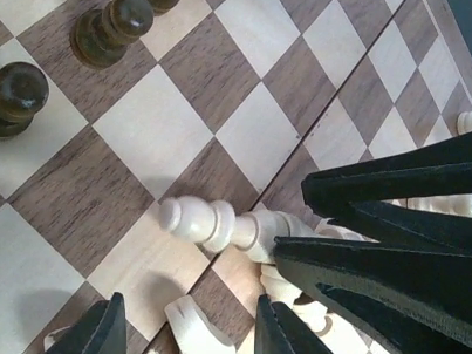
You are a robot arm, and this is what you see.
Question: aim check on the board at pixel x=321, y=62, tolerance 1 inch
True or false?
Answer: False

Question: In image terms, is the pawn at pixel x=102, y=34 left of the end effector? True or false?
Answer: True

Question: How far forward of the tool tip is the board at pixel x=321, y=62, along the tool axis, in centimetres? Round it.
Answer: 11 centimetres forward.

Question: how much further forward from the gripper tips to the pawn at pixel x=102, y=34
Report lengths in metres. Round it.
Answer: 0.05 metres more.

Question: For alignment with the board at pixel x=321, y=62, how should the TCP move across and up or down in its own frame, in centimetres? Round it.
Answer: It's 5 centimetres right and 3 centimetres up in the gripper's frame.

